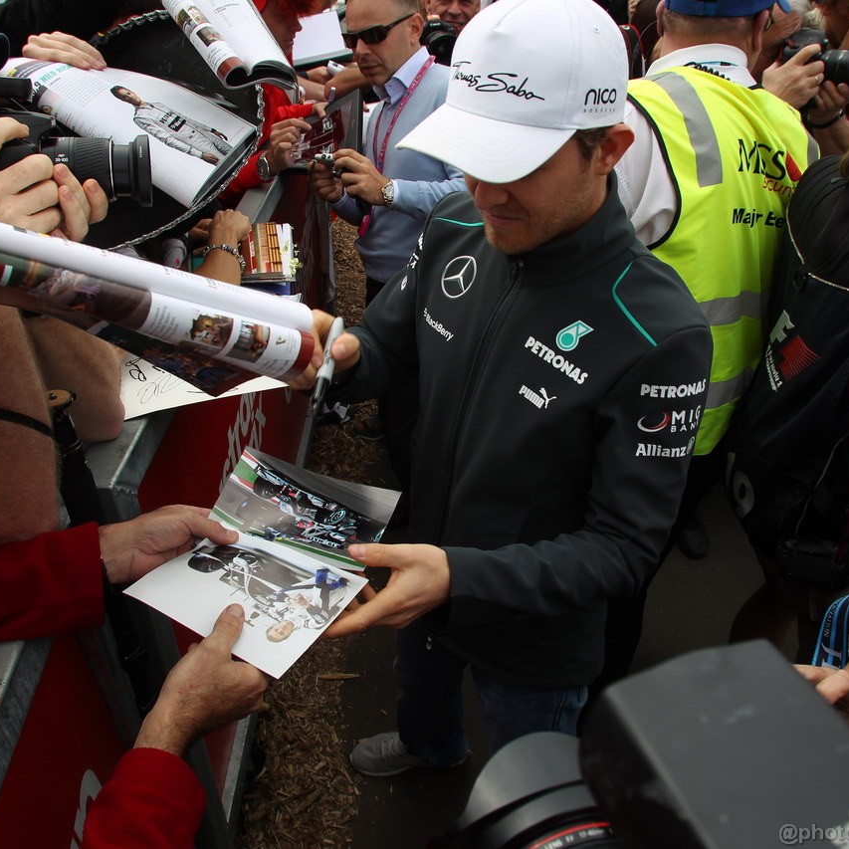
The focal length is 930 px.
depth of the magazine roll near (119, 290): 58.3 cm.
